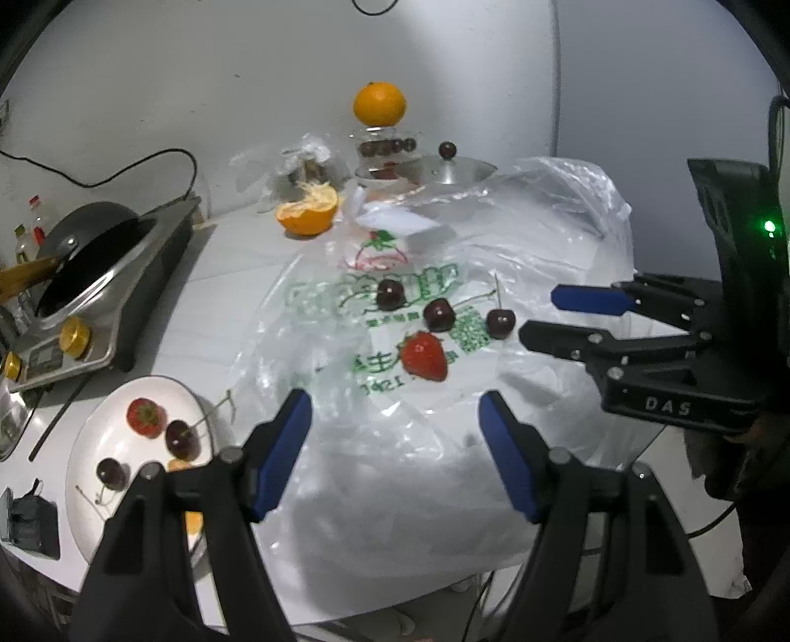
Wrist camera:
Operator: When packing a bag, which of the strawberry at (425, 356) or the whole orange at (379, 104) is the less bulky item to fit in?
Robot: The strawberry
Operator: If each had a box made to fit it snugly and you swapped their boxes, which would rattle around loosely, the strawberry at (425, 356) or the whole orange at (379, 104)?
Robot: The strawberry
